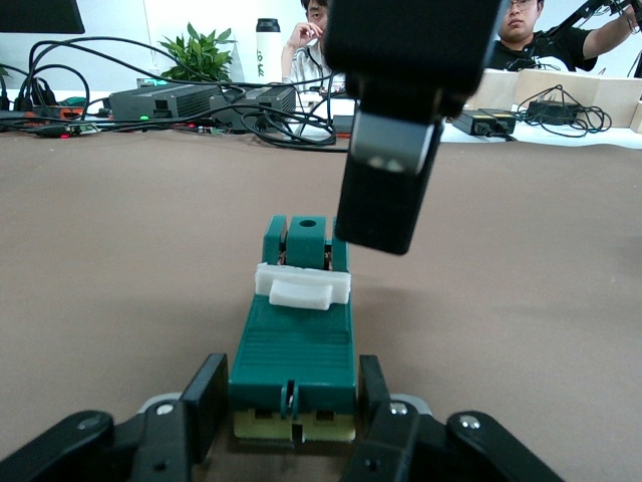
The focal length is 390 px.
**Give the depth of the spot at column 527, row 131 relative to the camera.**
71.7 cm

**please estimate depth for the spot at column 340, row 246**
18.7 cm

**Could you estimate how much farther the spot at column 193, row 94 is from the camera than the white lever at column 303, row 285?**
52.8 cm

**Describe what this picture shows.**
A black gripper holds a green device with a white piece on top over a brown surface, while another black tool reaches in from above and cables, equipment, a plant and two people appear in the background.

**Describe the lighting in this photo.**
Bright and even indoor lighting

**how far past the spot at column 378, row 112 is the spot at column 430, row 369, depth-wise**
5.5 cm

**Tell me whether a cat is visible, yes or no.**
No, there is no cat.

